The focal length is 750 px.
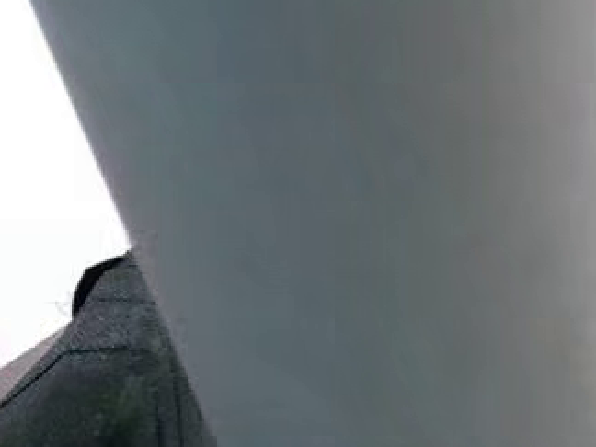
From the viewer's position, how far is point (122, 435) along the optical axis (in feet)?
0.215

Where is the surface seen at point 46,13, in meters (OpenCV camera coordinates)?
(-0.017, -0.014, 0.051)

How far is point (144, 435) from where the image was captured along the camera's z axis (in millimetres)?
69

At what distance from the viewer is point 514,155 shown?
43mm

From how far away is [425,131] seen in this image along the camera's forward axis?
4.3 cm

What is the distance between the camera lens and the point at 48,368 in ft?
0.233

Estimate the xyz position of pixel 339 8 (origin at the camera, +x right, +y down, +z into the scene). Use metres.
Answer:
(0.002, -0.012, 0.041)

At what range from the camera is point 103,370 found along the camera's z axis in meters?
0.070

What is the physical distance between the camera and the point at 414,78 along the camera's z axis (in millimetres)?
42

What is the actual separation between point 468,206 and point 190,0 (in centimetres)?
2.0

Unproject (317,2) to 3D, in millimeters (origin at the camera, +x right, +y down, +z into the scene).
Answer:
(1, -12, 41)

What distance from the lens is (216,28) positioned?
44mm

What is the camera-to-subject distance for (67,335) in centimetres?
7.5

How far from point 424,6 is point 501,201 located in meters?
0.013
